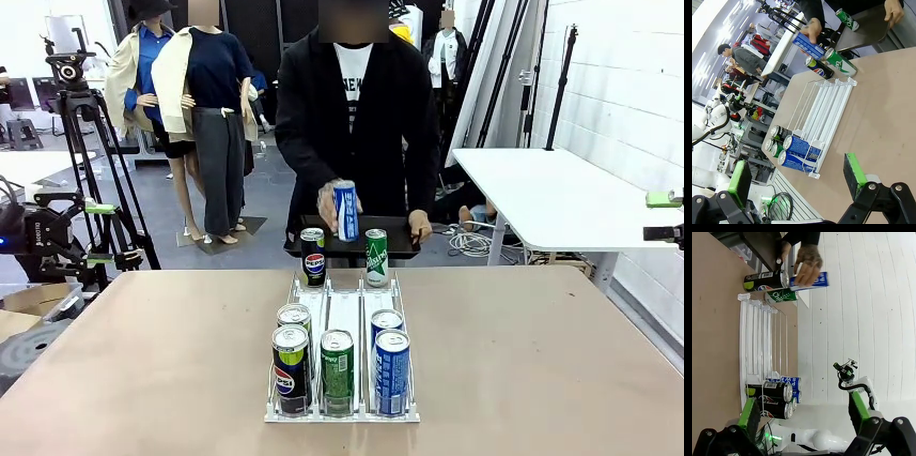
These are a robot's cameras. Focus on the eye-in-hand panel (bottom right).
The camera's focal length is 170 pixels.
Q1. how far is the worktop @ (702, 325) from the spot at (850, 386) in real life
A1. approx. 0.96 m

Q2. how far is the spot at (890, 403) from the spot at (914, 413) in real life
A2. approx. 0.42 m

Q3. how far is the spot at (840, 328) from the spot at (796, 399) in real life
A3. approx. 1.68 m

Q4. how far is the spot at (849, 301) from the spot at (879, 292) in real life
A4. approx. 0.44 m

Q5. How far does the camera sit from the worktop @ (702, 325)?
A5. approx. 0.33 m

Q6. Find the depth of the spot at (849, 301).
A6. approx. 2.11 m

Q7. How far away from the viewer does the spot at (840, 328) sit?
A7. approx. 2.12 m

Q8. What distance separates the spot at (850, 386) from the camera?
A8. approx. 1.06 m

